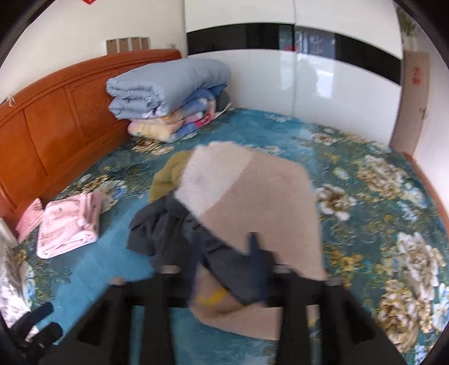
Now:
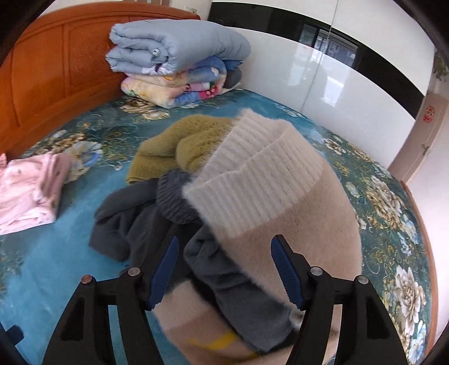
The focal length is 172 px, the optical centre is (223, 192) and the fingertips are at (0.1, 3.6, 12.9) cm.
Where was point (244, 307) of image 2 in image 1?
[228, 262]
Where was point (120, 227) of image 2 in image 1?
[147, 231]
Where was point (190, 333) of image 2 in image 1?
[196, 292]
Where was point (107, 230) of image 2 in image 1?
[138, 235]
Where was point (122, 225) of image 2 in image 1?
[148, 229]
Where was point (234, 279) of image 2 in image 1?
[217, 242]
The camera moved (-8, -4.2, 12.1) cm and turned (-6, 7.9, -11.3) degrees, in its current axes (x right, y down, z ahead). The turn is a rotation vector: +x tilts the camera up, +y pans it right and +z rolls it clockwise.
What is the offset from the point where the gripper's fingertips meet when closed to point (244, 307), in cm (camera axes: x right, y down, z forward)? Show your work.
Match in image 1: (228, 262)
Lens distortion: too large to triangulate
Depth by eye ≈ 15.2 cm
Right of the camera ≈ 2.2 cm
Down from the camera ≈ 12.1 cm
From the fingertips = (right, down, depth) - fingertips = (2.2, 12.1, 15.2) - (0.1, 3.6, 12.9) = (2.1, 8.5, 2.3) cm
Between the fingers? no
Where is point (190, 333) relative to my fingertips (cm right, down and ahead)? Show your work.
Match in image 1: (196, 292)
Lens distortion: too large to triangulate
Depth by eye ≈ 16.1 cm
Right of the camera ≈ -4.1 cm
Down from the camera ≈ 17.8 cm
From the fingertips = (right, down, depth) - fingertips = (-4.1, 17.8, 16.1) - (0.1, 3.6, 12.9) = (-4.2, 14.2, 3.2) cm
Between the fingers? no
